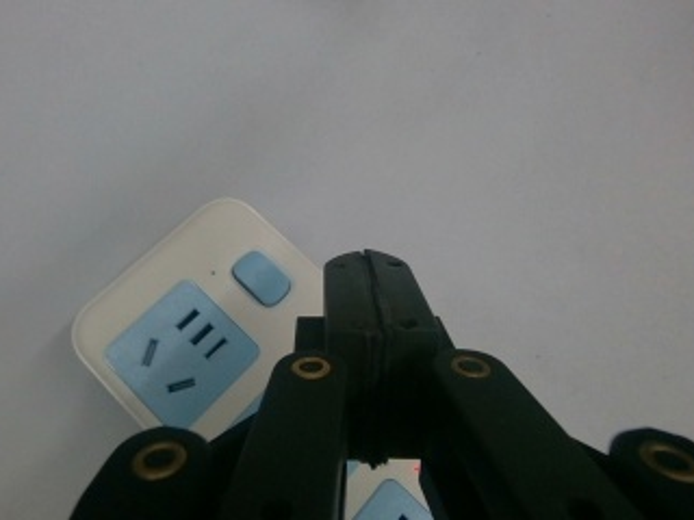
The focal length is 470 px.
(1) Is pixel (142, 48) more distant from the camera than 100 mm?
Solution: Yes
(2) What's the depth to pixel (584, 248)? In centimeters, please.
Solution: 20.3 cm
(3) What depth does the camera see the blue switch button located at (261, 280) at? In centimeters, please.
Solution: 14.7 cm
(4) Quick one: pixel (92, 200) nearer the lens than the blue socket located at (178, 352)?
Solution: No
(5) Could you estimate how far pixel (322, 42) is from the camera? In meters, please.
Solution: 0.217 m
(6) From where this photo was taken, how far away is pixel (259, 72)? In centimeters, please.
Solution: 20.7 cm
